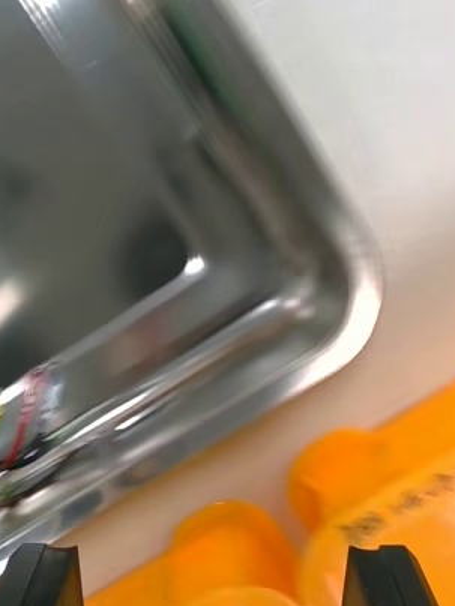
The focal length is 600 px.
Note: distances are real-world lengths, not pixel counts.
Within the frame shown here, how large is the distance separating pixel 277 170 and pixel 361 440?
0.119 meters

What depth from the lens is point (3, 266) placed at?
0.236 m

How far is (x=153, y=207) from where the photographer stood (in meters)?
0.234

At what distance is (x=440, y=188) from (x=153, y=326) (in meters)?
0.129

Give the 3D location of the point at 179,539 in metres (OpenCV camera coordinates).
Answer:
(-0.021, 0.104, 0.265)

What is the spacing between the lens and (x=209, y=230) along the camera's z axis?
0.777 feet

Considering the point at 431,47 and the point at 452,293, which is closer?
the point at 431,47

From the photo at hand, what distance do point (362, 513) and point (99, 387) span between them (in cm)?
11.6

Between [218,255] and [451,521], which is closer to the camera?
[451,521]

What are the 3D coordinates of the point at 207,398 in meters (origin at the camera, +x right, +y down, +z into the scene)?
(-0.008, 0.037, 0.233)

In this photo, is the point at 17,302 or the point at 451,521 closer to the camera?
the point at 451,521

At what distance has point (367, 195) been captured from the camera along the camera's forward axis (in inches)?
9.37

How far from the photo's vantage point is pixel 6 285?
0.782 ft

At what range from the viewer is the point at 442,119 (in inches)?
9.15

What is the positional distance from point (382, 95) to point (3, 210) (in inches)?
6.13

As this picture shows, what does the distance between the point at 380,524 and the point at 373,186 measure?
0.126 metres

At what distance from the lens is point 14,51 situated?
0.713 feet

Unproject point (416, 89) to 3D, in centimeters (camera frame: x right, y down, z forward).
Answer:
(7.4, -8.4, 22.9)

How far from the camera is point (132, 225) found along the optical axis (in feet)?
0.771

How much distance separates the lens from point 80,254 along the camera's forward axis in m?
0.237

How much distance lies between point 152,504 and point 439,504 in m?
0.126
